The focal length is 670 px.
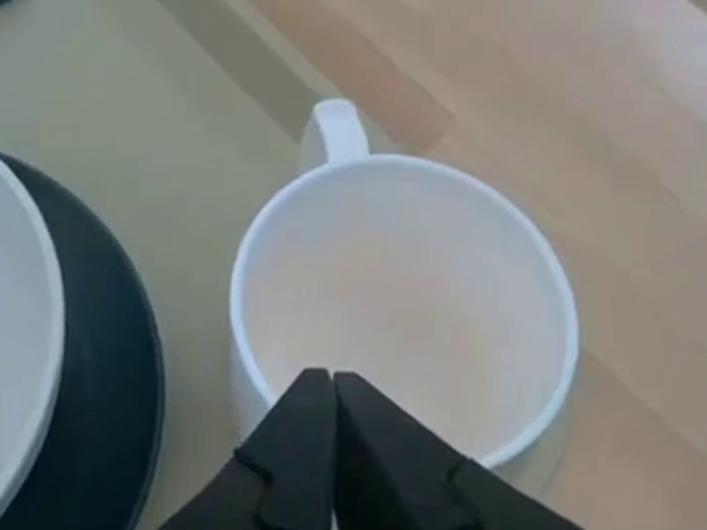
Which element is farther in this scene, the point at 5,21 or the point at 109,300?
the point at 5,21

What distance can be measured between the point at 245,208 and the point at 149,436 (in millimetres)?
103

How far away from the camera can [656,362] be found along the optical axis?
283mm

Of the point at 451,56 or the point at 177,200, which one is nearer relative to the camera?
the point at 177,200

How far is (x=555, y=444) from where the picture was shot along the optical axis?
25.6 centimetres

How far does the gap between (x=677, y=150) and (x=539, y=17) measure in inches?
3.84

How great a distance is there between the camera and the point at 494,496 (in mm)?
67

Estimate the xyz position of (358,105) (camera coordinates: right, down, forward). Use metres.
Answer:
(0.001, -0.073, 0.316)

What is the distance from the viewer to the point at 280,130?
0.988 feet

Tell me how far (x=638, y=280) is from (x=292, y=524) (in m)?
0.272

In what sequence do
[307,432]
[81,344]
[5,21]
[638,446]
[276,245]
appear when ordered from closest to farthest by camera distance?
[307,432] < [276,245] < [81,344] < [638,446] < [5,21]

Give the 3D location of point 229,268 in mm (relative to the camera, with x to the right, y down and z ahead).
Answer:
(-50, 1, 261)

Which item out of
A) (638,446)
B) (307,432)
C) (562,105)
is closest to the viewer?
(307,432)

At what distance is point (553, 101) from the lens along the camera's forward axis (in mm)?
340

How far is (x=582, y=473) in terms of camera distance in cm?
25.4

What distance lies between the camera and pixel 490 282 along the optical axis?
0.202 m

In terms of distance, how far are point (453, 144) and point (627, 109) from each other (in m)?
0.095

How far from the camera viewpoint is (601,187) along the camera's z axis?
32.1 centimetres

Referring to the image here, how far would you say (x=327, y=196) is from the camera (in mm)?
193

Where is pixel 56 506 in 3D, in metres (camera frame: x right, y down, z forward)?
(-0.095, 0.077, 0.200)

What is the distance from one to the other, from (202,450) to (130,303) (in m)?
0.061

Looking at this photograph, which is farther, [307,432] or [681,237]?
[681,237]

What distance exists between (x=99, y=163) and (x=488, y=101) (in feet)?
0.600
